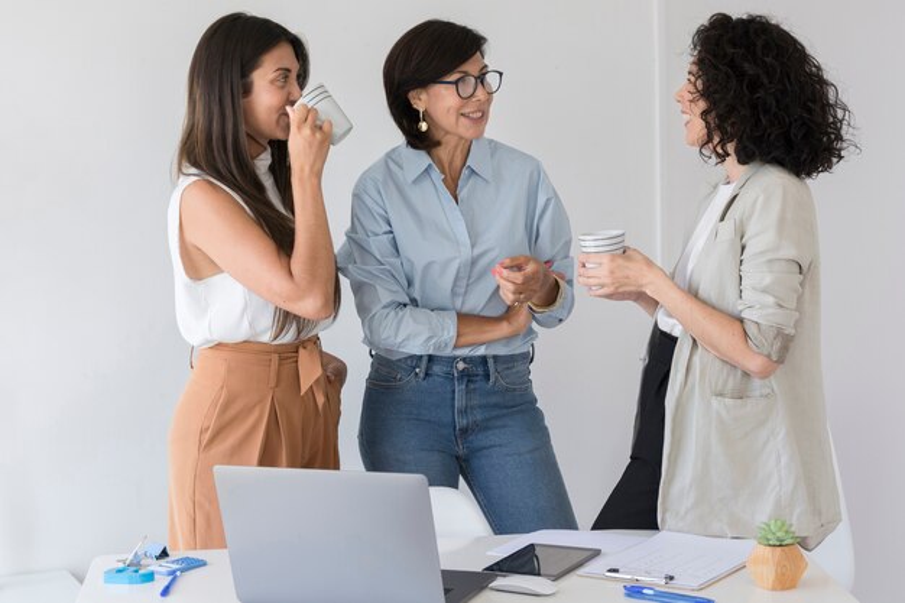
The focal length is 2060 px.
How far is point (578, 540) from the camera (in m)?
3.488
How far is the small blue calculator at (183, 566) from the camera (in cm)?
340.4
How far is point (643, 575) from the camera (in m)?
3.248
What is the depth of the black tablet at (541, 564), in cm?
335.7
